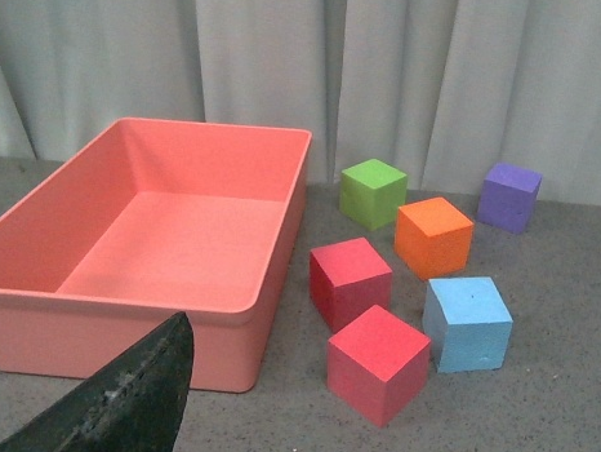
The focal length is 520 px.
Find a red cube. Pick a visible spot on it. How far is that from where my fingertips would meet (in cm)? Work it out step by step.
Where the fingertips would meet: pixel (408, 332), depth: about 10.2 cm
Red cube: pixel (378, 354), depth: about 39.6 cm
Ahead = object depth - fingertip depth = 39.6 - 10.2 = 29.4 cm
Right of the fingertips: about 0.7 cm
Down from the fingertips: about 7.0 cm
Distance = sqrt(ahead^2 + right^2 + down^2) = sqrt(29.4^2 + 0.7^2 + 7.0^2) = 30.2 cm
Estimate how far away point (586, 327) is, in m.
0.520
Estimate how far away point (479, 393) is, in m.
0.443
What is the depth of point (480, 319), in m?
0.434
